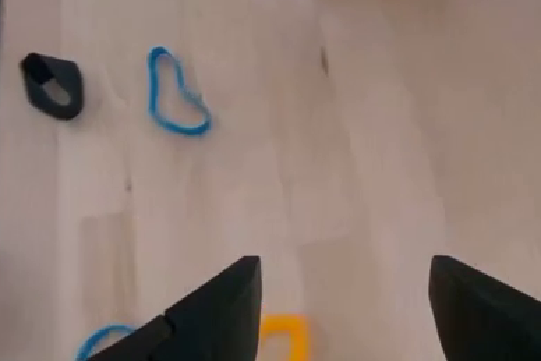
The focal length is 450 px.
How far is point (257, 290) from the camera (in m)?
0.097
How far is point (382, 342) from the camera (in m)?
0.248
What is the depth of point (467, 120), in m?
0.295
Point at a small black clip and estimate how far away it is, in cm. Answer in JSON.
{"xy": [42, 68], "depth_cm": 30.0}
